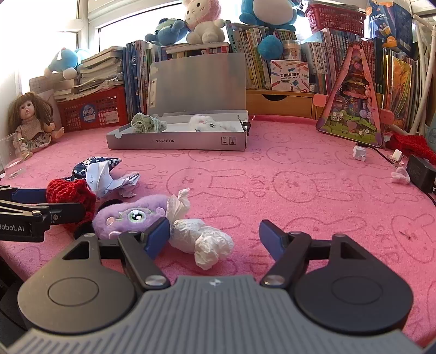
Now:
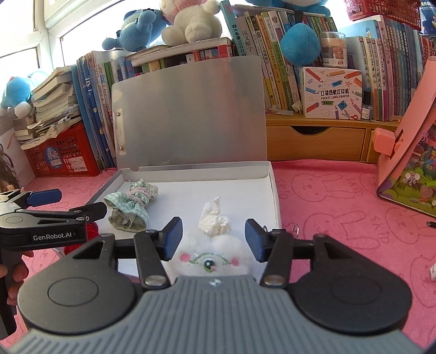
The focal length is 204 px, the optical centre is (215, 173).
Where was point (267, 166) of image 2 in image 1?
[245, 113]
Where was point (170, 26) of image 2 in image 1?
[192, 32]
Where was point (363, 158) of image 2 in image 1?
[313, 117]
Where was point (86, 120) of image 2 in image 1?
[127, 85]
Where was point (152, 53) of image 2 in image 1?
[180, 47]
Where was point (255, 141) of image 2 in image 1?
[238, 99]
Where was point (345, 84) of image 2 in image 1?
[297, 69]
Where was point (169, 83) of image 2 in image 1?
[190, 65]
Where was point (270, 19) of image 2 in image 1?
[254, 33]
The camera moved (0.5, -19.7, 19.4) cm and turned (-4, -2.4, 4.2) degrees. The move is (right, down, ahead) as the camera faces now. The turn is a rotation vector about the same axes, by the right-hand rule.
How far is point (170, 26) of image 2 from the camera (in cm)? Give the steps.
Same point in image 1: (192, 32)
Lens distortion: too large to triangulate
Estimated depth: about 35.3 cm
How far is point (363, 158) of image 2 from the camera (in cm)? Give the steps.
Same point in image 1: (313, 117)
Lens distortion: too large to triangulate
Estimated depth: about 33.0 cm
